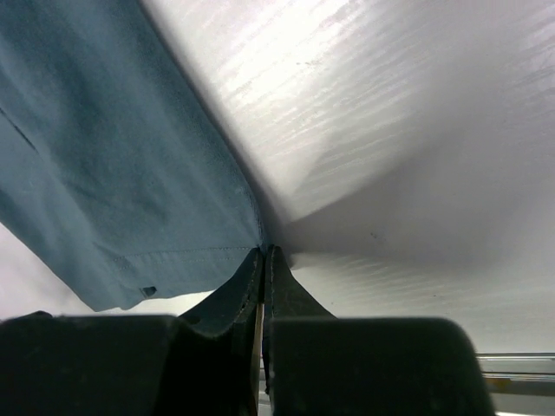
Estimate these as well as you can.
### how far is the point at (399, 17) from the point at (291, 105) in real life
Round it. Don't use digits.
Four centimetres.

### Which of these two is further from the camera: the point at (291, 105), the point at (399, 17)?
The point at (291, 105).

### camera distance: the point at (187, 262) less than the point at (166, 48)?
No.

